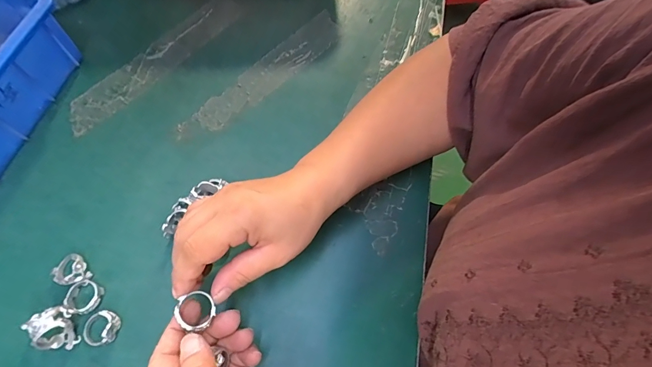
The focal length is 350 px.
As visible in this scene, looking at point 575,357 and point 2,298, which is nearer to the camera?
point 575,357

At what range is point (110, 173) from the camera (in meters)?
0.33

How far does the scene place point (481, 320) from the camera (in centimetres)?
21.3

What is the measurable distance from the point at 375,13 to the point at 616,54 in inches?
11.46

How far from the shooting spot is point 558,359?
181 millimetres

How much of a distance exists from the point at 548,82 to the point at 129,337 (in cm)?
35.8

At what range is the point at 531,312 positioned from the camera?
19.3 centimetres

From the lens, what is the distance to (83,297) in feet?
0.95

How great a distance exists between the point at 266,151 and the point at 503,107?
21.1 centimetres

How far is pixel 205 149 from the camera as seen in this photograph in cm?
34.6

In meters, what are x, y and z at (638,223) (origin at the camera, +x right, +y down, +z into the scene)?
(0.149, 0.019, 0.168)

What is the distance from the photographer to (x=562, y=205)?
20.1 cm

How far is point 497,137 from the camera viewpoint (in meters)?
0.28

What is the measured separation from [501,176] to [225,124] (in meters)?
0.26

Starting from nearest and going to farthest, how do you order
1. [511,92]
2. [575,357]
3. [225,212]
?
[575,357], [225,212], [511,92]

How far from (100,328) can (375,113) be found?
28.0cm

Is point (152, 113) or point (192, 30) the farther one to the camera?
point (192, 30)

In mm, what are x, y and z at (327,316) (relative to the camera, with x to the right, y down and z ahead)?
(1, 110, 292)

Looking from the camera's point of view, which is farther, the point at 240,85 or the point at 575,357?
the point at 240,85

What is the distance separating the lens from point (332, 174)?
0.27 meters

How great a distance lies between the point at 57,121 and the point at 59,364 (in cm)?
22.5

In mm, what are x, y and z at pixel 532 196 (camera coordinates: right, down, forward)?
(126, 8, 216)

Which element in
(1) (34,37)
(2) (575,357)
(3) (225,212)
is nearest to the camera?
(2) (575,357)
